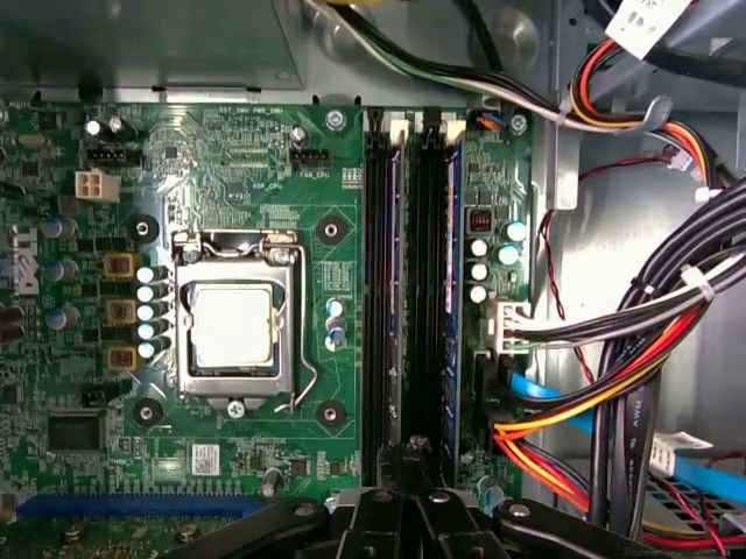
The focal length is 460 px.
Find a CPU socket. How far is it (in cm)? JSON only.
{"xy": [234, 282], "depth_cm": 18.1}
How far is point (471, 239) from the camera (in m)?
0.180
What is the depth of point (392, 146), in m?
0.177
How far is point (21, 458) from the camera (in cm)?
18.7
